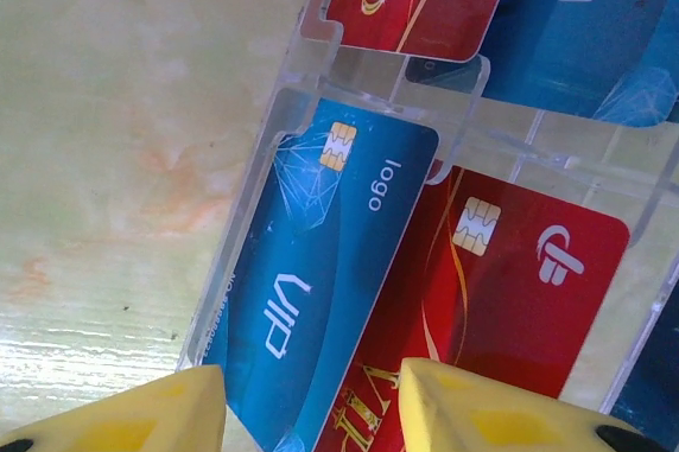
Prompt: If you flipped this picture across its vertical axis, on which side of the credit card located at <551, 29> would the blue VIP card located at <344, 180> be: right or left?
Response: right

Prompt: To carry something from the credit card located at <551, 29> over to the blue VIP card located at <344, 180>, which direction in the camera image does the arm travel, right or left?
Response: left

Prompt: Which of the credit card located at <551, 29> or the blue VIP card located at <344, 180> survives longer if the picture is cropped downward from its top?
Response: the blue VIP card

